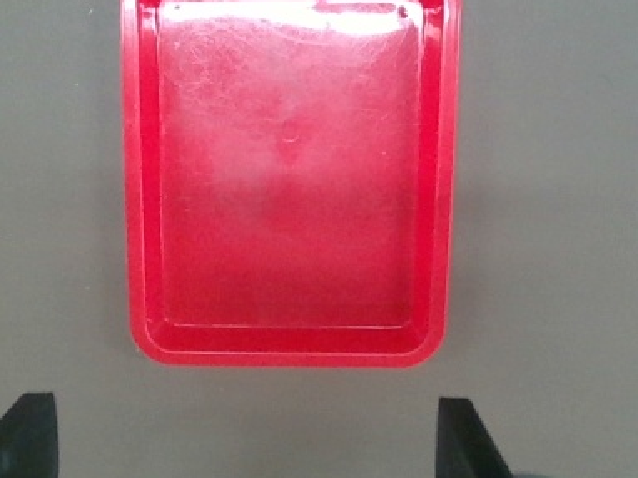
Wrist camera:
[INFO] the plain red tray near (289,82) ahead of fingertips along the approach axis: 38.6 cm
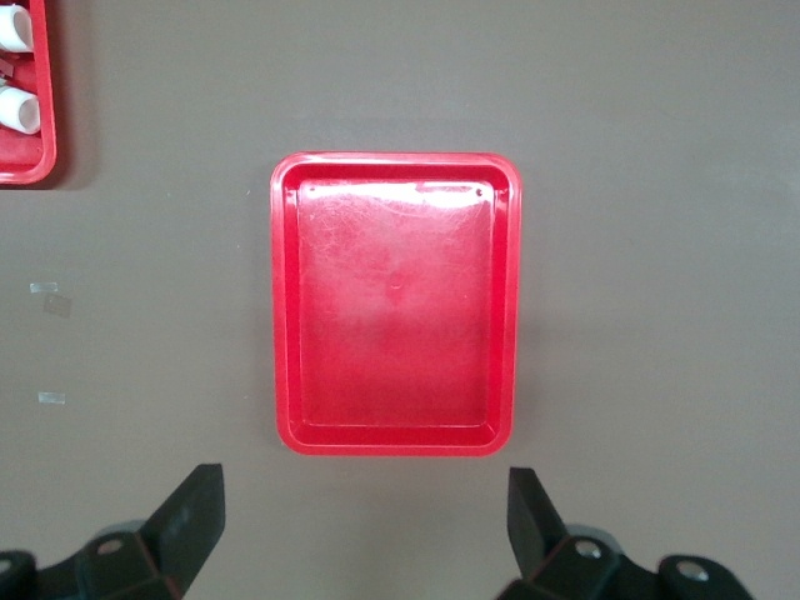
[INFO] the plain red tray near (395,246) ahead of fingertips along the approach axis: 39.1 cm
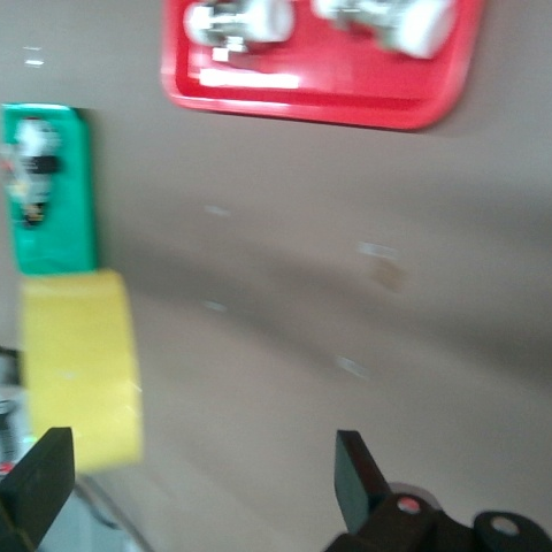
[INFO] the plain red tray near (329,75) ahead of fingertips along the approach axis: 28.0 cm
